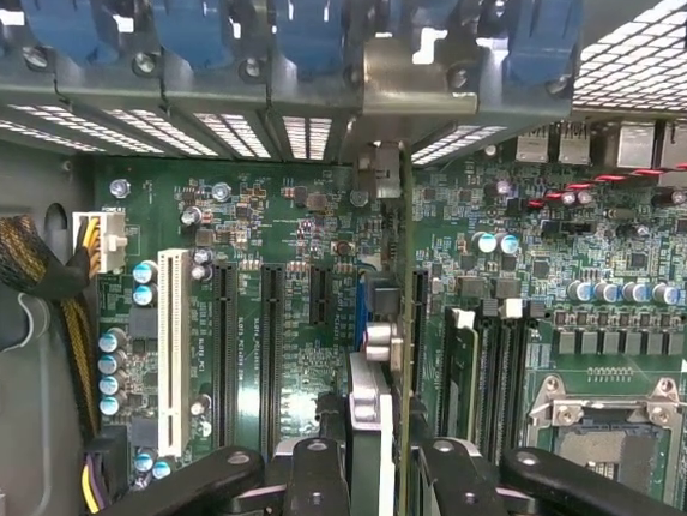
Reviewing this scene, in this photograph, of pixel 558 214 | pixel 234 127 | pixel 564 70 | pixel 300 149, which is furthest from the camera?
pixel 558 214

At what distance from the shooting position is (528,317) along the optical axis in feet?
0.645

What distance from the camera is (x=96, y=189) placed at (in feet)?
0.649

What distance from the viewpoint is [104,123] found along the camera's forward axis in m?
0.118

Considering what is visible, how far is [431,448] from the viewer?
107 millimetres

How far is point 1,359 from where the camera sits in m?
0.151

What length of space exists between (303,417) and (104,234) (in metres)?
0.113

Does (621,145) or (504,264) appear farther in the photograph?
(504,264)

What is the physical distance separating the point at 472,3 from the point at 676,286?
0.195m

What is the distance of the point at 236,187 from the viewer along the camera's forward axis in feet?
0.659

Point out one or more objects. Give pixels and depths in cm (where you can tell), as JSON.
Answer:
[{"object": "motherboard", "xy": [306, 226], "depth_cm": 20.4}, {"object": "gpu", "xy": [407, 328]}, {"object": "silver bracket", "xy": [415, 87], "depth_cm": 9.4}]

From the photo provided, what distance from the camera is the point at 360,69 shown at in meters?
0.093

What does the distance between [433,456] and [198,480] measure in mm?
49

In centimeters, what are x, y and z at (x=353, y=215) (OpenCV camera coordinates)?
(0.4, -1.8, 20.5)

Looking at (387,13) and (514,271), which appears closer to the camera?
(387,13)

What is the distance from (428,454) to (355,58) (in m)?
0.084

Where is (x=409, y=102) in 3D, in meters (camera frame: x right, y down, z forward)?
(0.013, -0.031, 0.095)

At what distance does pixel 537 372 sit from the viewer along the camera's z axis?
217 mm
